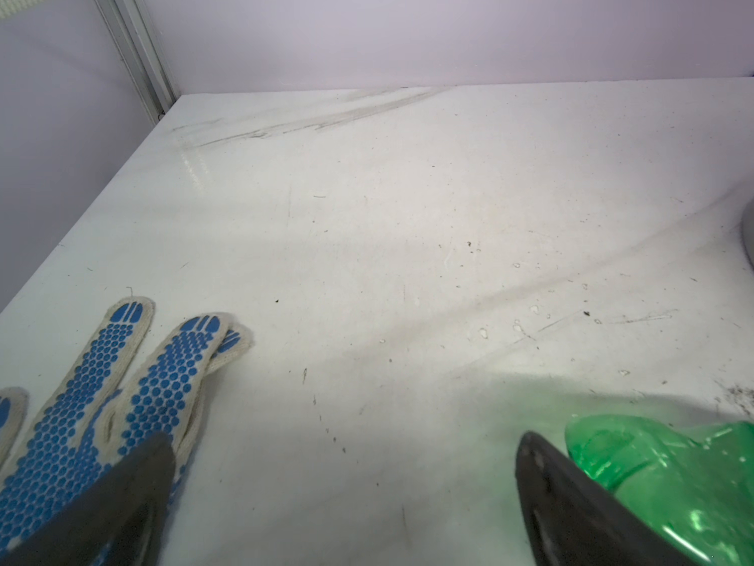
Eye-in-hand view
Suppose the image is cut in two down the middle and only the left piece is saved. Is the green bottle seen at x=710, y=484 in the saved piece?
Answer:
No
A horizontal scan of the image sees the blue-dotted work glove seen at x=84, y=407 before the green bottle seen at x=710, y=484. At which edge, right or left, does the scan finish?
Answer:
Right
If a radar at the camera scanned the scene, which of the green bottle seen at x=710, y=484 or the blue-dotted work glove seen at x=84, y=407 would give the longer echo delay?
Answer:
The blue-dotted work glove
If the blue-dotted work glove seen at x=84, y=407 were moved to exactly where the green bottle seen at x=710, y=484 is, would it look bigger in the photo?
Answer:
Yes
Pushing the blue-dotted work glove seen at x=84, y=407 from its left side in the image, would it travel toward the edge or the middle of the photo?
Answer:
The middle
